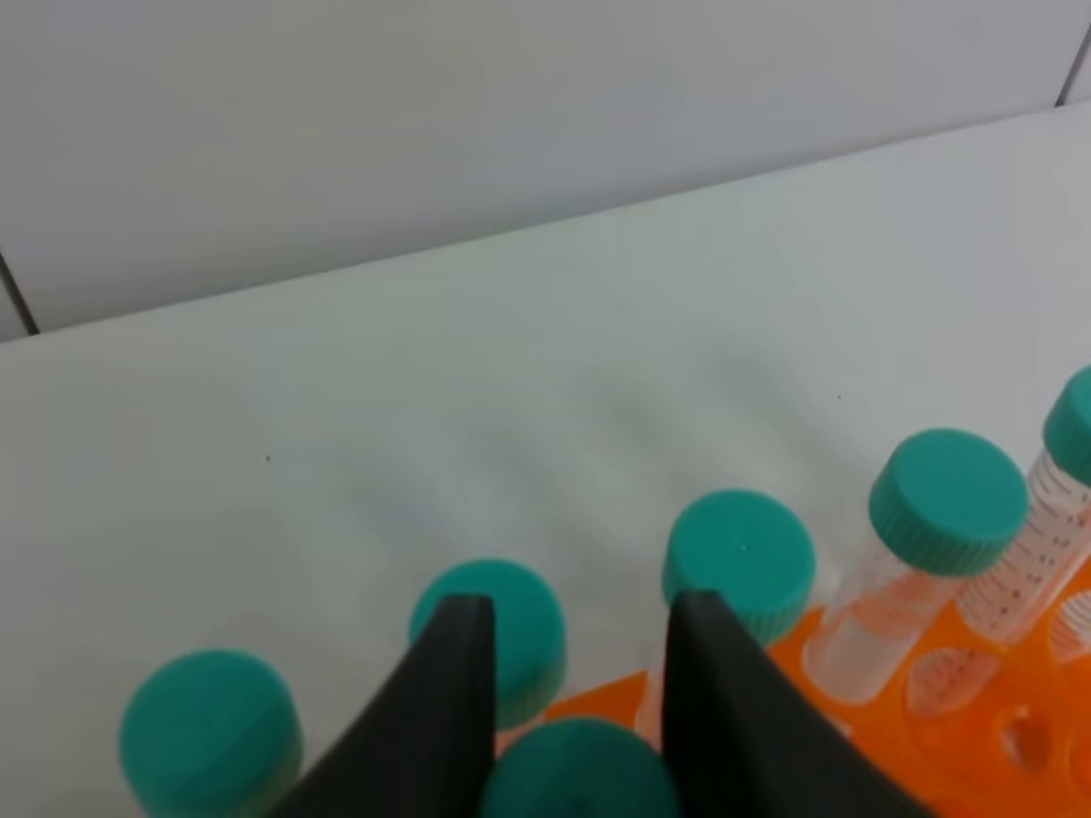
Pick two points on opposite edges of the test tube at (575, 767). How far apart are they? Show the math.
True size ≈ 1.6 cm
Edges: (495, 767), (663, 767)
Size in the image = 663 - 495 = 168 px
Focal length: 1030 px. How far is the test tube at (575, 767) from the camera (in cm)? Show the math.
Distance from the camera = focal length · true size / size in the image = 1030 · 1.6 / 168 = 9.8 cm
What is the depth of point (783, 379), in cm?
31.5
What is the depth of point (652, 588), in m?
0.27
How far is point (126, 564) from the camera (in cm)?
26.4
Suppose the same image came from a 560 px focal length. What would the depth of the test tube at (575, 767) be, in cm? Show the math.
Distance from the camera = focal length · true size / size in the image = 560 · 1.6 / 168 = 5.3 cm
